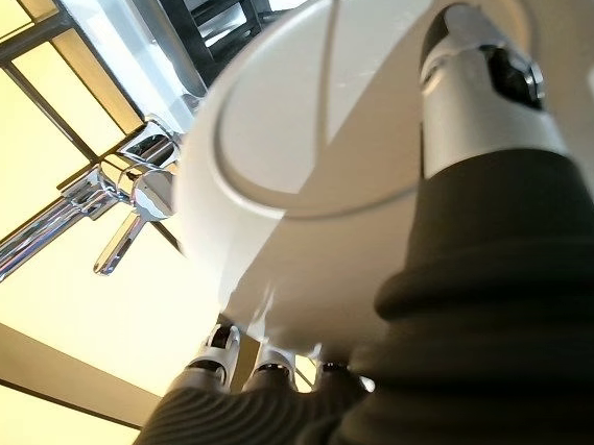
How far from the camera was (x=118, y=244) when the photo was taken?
0.897 ft

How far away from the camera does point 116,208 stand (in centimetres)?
31.8

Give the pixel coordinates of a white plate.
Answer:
[317, 124]

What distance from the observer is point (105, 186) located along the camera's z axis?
0.30m

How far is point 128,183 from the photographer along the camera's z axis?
31.0 cm
